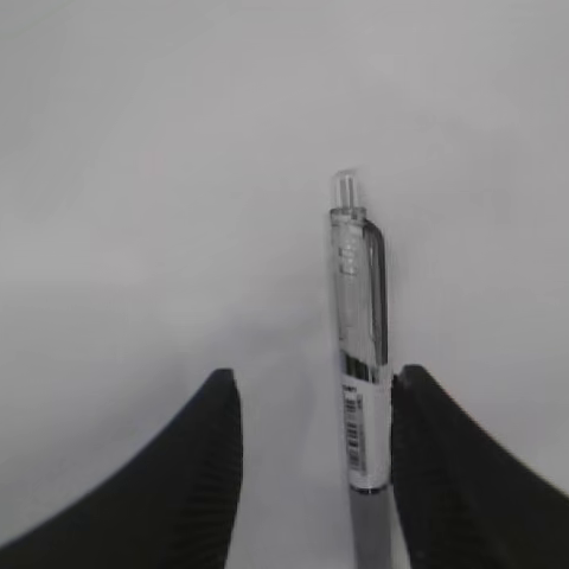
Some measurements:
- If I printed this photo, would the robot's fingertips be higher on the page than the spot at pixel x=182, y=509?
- yep
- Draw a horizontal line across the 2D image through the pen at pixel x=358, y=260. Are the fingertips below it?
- yep
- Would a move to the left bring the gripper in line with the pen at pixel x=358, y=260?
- nope
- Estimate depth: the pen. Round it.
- 7 inches
